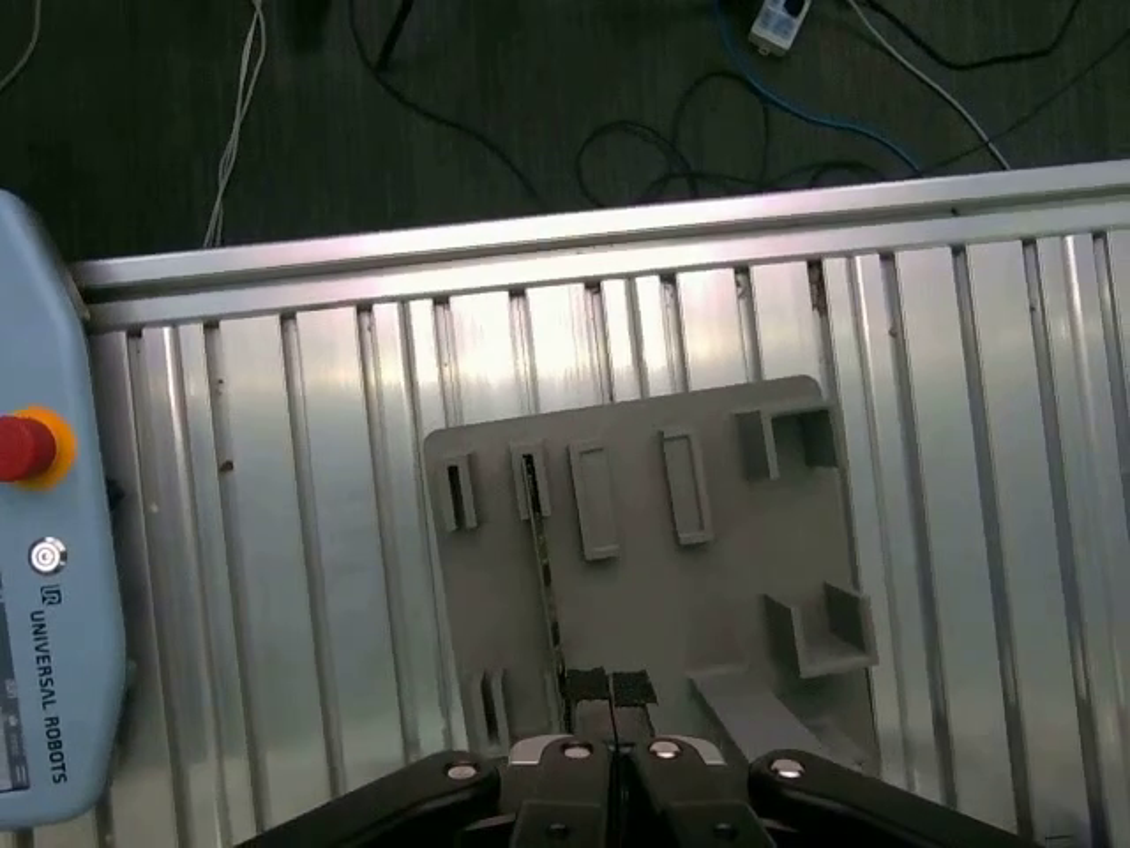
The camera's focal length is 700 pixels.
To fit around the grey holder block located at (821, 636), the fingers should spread 1.9 inches.
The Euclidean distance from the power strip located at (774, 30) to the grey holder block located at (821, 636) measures 47.2 inches.
